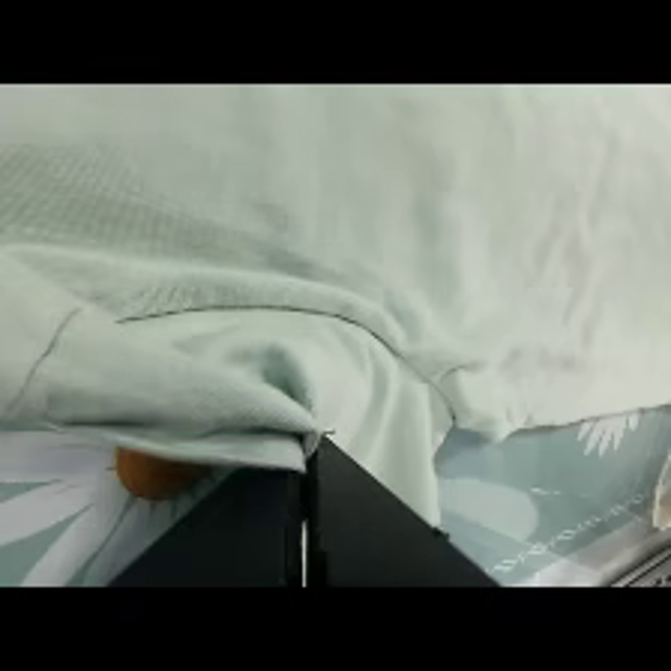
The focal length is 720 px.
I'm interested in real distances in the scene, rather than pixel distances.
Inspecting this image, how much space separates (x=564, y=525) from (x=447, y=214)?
253mm

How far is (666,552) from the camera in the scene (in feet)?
1.910

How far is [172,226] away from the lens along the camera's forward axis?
7.46 inches

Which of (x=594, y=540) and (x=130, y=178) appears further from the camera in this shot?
(x=594, y=540)

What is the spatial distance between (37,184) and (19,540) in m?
0.090

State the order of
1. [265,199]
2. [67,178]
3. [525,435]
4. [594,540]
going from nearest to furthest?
1. [67,178]
2. [265,199]
3. [525,435]
4. [594,540]

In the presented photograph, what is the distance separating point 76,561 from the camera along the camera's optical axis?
0.198 meters

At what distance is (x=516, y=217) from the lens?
0.964 ft

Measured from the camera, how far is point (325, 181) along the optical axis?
22.1 cm

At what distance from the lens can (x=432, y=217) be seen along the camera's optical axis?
10.09 inches

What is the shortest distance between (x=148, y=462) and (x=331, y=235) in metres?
0.089

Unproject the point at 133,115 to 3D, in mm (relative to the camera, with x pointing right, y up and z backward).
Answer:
(-44, 56, -175)

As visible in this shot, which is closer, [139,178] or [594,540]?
[139,178]

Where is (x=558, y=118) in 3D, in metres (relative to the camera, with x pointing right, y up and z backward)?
(0.100, 0.093, -0.292)

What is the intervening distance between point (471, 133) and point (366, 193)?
5.4 centimetres

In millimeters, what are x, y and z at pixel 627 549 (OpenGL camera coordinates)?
(231, -149, -529)

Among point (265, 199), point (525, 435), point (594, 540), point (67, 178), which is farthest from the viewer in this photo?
point (594, 540)

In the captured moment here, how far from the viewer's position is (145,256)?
18.6 centimetres

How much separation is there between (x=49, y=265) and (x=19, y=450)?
0.046m

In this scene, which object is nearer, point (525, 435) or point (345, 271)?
point (345, 271)

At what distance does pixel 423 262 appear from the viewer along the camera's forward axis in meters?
0.259

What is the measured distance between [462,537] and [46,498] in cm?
22.3

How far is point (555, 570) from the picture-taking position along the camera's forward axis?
0.446 metres
